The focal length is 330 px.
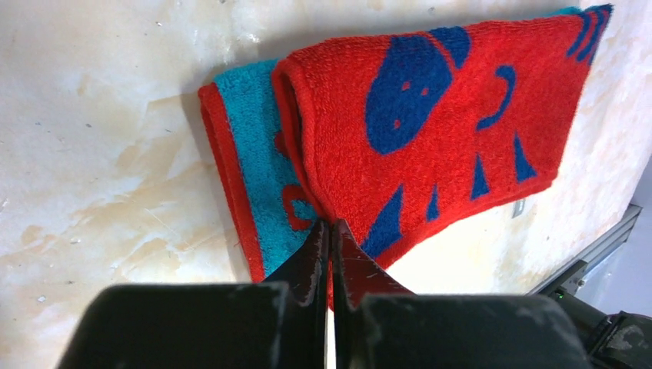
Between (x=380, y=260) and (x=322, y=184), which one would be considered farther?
(x=380, y=260)

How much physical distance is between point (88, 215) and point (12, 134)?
0.107ft

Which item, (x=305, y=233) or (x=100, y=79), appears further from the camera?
(x=305, y=233)

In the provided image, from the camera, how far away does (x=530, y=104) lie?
8.55 inches

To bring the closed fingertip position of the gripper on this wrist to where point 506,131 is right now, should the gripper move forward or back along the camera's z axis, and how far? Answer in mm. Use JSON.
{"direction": "forward", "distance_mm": 68}

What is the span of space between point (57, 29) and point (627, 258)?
0.882 metres

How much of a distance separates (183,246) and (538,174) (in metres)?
0.249

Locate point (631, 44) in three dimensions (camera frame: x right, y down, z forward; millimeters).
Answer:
(283, -132, 310)

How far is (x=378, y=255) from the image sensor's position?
0.602 ft

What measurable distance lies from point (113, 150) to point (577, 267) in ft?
1.976

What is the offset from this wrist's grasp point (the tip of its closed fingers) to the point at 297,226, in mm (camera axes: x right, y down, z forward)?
(-15, 0, 2)

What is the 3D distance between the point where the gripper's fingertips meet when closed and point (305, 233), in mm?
13

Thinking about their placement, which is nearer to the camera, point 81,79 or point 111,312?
point 111,312

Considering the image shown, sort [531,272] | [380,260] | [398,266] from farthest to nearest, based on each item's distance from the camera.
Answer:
[531,272], [398,266], [380,260]

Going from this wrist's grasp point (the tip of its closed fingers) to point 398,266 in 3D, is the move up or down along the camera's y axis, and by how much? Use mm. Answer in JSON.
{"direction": "down", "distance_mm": 39}

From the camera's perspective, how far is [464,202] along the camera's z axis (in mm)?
219

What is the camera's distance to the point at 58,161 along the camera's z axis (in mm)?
104

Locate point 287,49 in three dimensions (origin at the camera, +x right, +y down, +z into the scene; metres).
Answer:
(-0.017, -0.054, 0.132)

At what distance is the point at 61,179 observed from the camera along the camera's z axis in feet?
0.349

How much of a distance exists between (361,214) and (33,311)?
0.134m

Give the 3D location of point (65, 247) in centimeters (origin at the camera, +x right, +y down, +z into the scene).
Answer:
(-9.3, 2.2, 11.4)

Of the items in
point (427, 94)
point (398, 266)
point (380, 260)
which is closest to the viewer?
point (427, 94)

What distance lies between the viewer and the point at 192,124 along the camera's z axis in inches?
4.83

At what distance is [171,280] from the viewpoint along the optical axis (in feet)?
0.464

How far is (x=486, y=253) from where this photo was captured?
309 mm

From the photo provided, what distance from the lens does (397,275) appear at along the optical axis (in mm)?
238

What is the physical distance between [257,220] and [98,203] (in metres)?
0.057
